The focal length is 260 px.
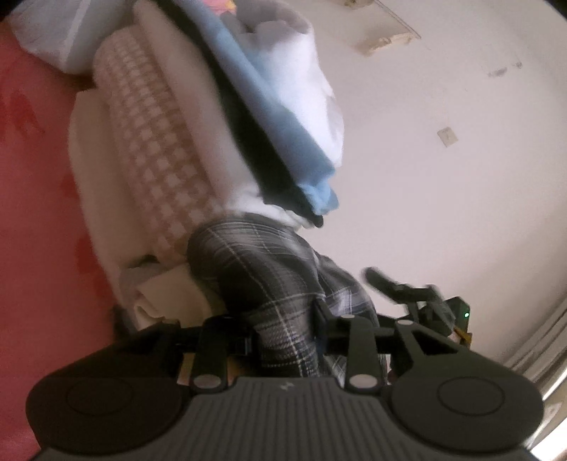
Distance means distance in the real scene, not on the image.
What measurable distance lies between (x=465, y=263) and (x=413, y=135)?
641 millimetres

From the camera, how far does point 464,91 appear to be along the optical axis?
99.8 centimetres

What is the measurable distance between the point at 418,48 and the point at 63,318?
5.560 ft

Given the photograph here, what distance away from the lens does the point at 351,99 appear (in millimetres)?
1122

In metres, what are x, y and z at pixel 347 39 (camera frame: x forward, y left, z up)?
(1.114, -0.337, 1.115)

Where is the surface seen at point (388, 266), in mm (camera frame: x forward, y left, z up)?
(1110, -453, -101)

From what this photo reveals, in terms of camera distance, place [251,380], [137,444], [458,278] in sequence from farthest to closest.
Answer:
1. [458,278]
2. [251,380]
3. [137,444]

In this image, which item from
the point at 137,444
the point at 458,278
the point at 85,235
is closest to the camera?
the point at 137,444

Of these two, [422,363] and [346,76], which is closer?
[422,363]

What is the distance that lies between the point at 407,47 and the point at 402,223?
3.262ft

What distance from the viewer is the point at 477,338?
3.302 feet

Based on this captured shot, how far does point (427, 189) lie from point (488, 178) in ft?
1.20

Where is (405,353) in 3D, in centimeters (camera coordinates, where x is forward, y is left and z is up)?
(7.2, -3.8, -3.4)

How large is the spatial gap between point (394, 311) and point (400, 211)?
0.44 m

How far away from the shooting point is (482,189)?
1004mm

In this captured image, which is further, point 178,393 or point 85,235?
point 85,235

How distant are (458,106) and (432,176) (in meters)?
0.45

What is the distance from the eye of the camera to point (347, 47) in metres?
1.12

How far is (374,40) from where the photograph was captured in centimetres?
108.3

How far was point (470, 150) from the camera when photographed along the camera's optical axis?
1.01m

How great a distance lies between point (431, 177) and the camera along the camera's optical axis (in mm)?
1060

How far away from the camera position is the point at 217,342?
8.3 cm
